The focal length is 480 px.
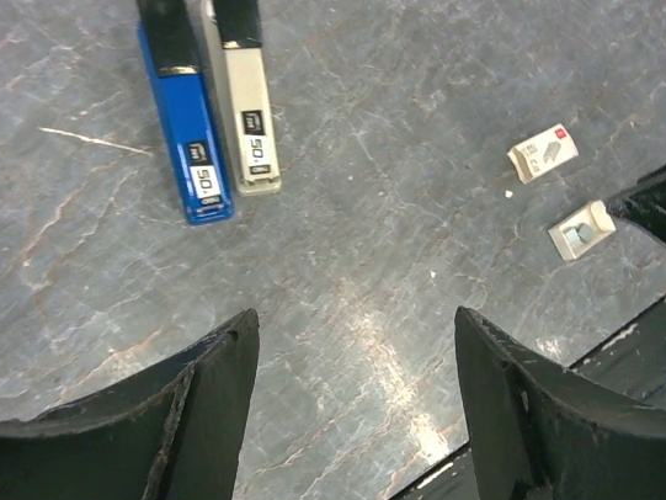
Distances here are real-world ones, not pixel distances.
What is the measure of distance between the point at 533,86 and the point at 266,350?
0.32 meters

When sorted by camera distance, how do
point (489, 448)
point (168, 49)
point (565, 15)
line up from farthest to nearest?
point (565, 15)
point (168, 49)
point (489, 448)

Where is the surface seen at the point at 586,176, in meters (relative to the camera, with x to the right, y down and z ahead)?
(0.226, -0.065, 0.416)

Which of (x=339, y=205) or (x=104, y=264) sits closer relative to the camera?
(x=104, y=264)

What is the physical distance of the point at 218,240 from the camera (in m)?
0.34

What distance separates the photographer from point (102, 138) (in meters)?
0.33

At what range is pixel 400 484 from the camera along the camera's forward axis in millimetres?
343

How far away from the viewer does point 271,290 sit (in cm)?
34.0

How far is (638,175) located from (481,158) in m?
0.17

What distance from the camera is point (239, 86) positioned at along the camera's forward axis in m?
0.31

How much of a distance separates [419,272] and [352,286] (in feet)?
0.18

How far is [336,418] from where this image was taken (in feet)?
1.11

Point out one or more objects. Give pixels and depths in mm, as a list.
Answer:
- blue stapler (184, 104): 298 mm
- tray (580, 228): 402 mm
- beige stapler (245, 84): 307 mm

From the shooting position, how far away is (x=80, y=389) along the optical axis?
30.6cm

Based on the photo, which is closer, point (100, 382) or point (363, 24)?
point (100, 382)

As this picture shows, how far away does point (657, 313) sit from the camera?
16.30 inches

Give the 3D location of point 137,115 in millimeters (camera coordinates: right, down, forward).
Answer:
(-132, -91, 335)

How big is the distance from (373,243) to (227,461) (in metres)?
0.26
